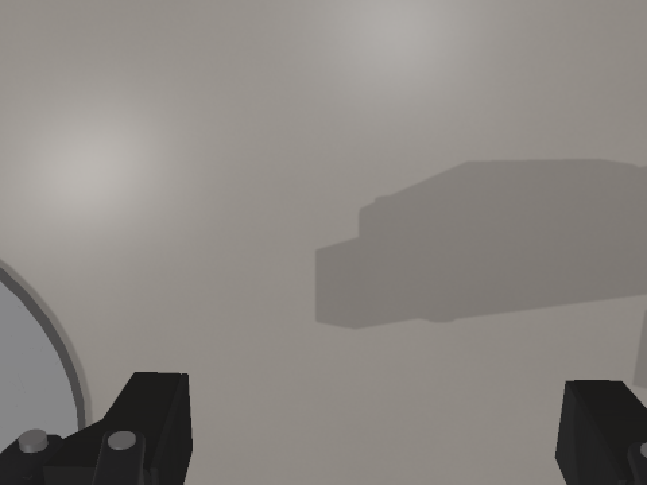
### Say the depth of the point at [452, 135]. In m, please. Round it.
0.16 m.

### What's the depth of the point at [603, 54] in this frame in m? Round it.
0.15 m.

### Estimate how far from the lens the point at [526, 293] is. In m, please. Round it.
0.17 m.

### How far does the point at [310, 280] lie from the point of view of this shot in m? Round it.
0.18 m.

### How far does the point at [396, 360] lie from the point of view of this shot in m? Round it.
0.19 m.

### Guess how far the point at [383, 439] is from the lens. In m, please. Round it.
0.20 m.

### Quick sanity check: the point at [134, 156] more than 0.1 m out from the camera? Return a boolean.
True

